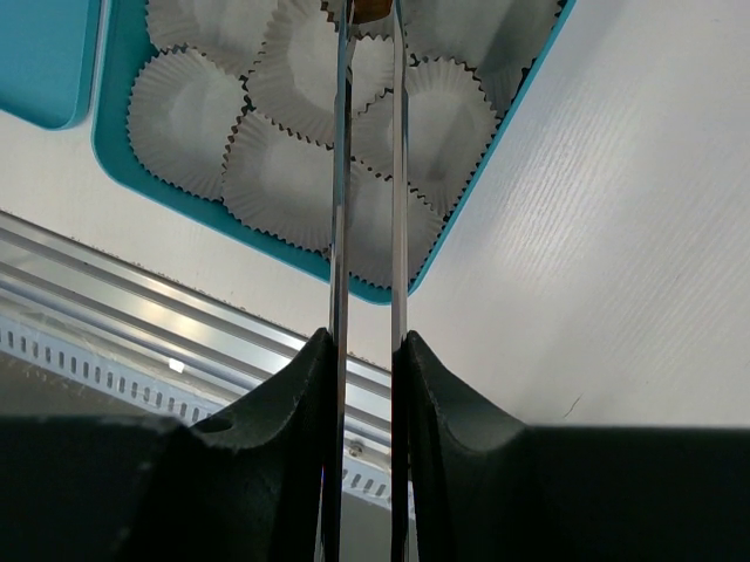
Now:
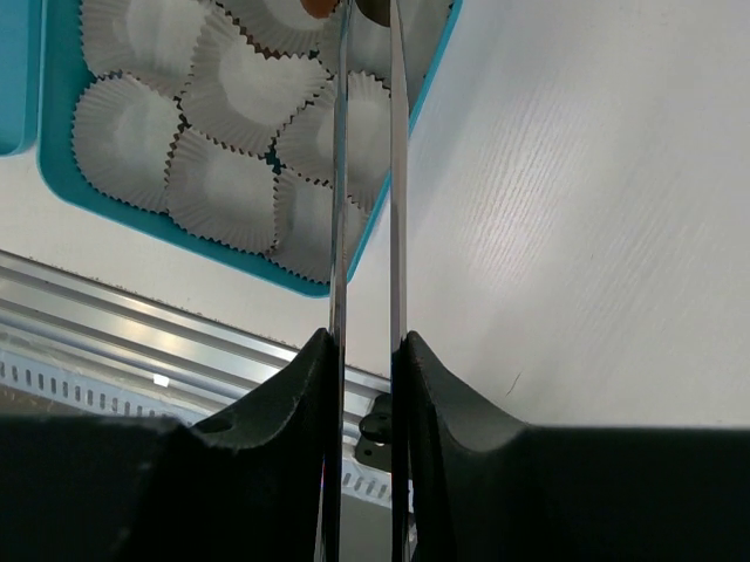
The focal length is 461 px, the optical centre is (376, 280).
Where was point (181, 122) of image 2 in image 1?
[245, 104]
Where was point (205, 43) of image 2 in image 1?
[280, 19]
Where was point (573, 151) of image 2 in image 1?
[671, 161]
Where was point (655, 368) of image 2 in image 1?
[733, 403]
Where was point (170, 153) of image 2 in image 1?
[231, 138]
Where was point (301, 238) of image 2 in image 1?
[363, 237]
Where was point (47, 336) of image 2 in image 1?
[83, 319]
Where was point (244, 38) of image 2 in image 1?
[324, 14]
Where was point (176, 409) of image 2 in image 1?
[209, 404]
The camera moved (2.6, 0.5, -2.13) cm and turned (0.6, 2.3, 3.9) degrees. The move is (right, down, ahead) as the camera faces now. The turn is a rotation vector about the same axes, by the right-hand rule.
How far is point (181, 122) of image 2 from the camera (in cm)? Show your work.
In image 1: (245, 104)
Lens distortion: small
Without the rotation = (245, 104) rotated by (-0.6, -2.3, -3.9) degrees = (214, 117)
Disparity in x = 214 - 181 = 33 px
Pixels from centre = 214 - 376 = -162 px
Depth = (focal length * move right - pixels from centre * move ahead) / disparity = (461 * 2.6 - (-162) * (-2.13)) / 33 = (1198.6 - 345.06) / 33 = 853.54 / 33 = 25.9 cm
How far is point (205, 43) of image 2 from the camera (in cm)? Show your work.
In image 1: (280, 19)
Lens distortion: small
Without the rotation = (280, 19) rotated by (-0.6, -2.3, -3.9) degrees = (244, 31)
Disparity in x = 244 - 205 = 39 px
Pixels from centre = 244 - 376 = -132 px
Depth = (focal length * move right - pixels from centre * move ahead) / disparity = (461 * 2.6 - (-132) * (-2.13)) / 39 = (1198.6 - 281.16) / 39 = 917.44 / 39 = 23.5 cm
